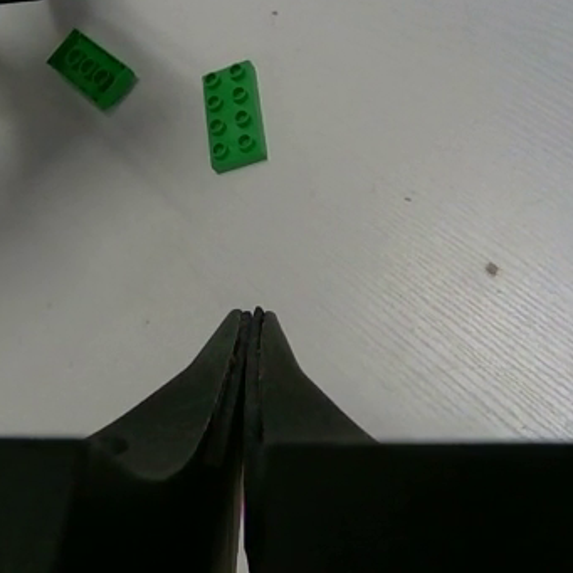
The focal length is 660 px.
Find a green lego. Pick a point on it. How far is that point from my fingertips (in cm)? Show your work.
Where the fingertips would meet: pixel (253, 327), depth: about 14.9 cm
Green lego: pixel (234, 110), depth: about 38.2 cm
Forward = object depth - fingertip depth = 38.2 - 14.9 = 23.3 cm
Right of the fingertips: about -2.1 cm
Down from the fingertips: about -10.0 cm
Straight-line distance = sqrt(forward^2 + right^2 + down^2) = sqrt(23.3^2 + (-2.1)^2 + (-10.0)^2) = 25.4 cm
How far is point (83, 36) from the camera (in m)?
0.443
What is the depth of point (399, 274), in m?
0.326
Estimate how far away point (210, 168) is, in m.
0.386
